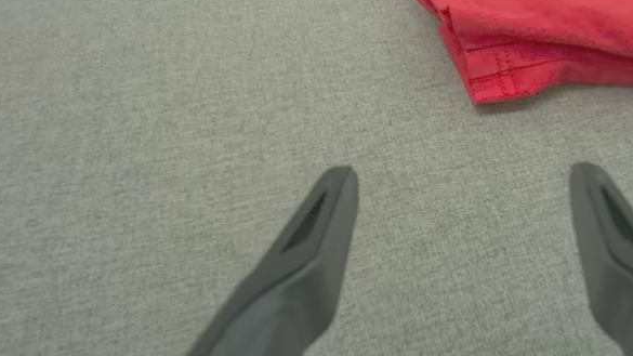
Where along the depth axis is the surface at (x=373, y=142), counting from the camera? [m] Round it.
0.22
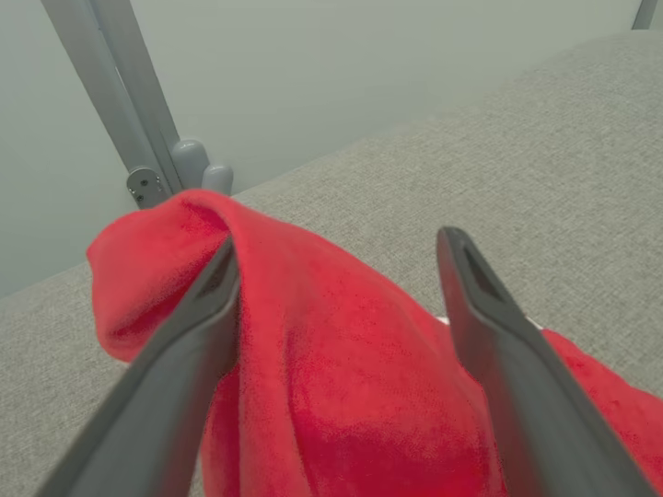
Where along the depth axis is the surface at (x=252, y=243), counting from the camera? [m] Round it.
0.10
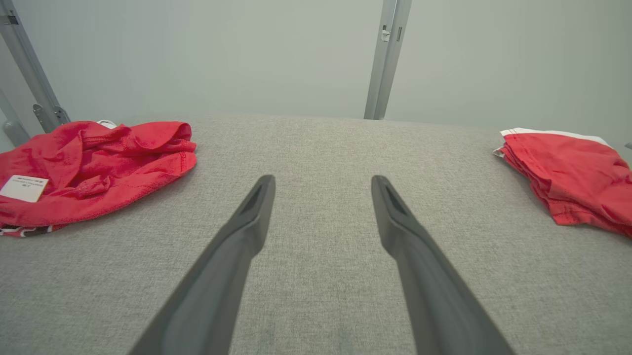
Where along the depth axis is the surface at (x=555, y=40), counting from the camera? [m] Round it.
0.63
